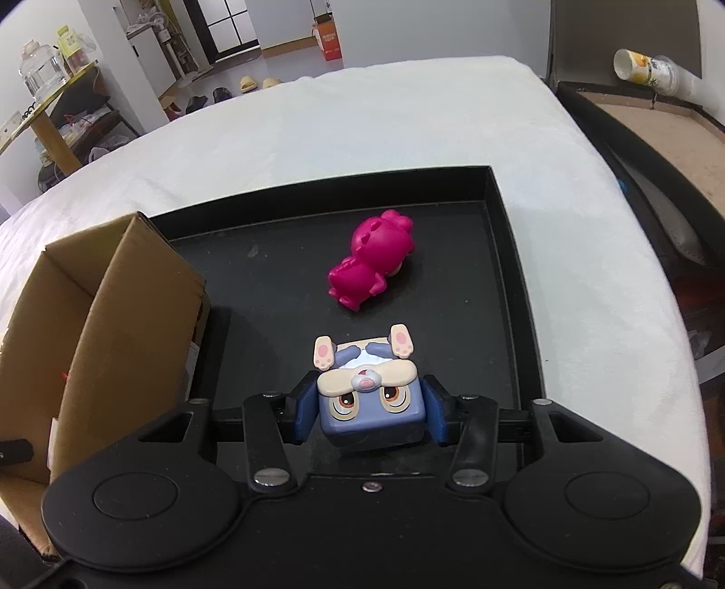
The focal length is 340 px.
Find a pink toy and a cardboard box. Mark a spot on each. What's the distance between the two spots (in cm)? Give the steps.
Pink toy: pixel (381, 244), depth: about 18.9 cm
Cardboard box: pixel (109, 313), depth: about 13.1 cm
Offset in the image plane: about 14.1 cm
Depth offset = 18.9 - 13.1 = 5.8 cm
Distance = sqrt(offset in the image plane^2 + depth offset^2) = sqrt(14.1^2 + 5.8^2) = 15.2 cm
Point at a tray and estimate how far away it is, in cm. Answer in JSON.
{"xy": [265, 250], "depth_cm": 24.9}
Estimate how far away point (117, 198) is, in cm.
38.9
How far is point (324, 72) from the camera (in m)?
1.56
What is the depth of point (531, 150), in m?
0.27
